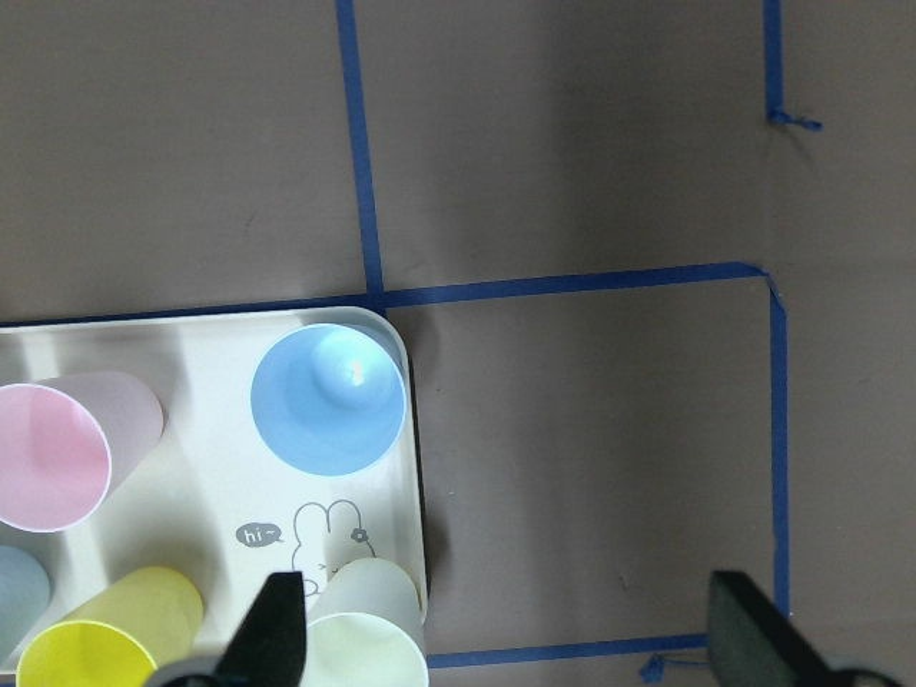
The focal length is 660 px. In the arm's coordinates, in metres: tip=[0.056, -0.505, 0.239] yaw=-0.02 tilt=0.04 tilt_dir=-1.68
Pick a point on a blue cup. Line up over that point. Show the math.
Blue cup: pixel (329, 397)
Going straight down, the gripper lands at: (483, 383)
Offset right in the image ≈ -0.093 m
Offset up in the image ≈ -0.006 m
Image right, in the arm's axes = (cos(yaw), sin(yaw)) = (cos(-0.02), sin(-0.02)) = (1.000, -0.020)
Image up, in the arm's axes = (-sin(yaw), cos(yaw)) = (0.020, 1.000)
Move = offset right · image right + offset up · image up = -0.093 · (1.000, -0.020) + (-0.006) · (0.020, 1.000) = (-0.093, -0.004) m
Target = tip + move = (0.056, -0.505) + (-0.093, -0.004) = (-0.037, -0.509) m
Distance to move = √((-0.093)² + (-0.004)²) = 0.093 m
Already lined up (within 0.02 m)? 0.093 ≥ 0.02, so no
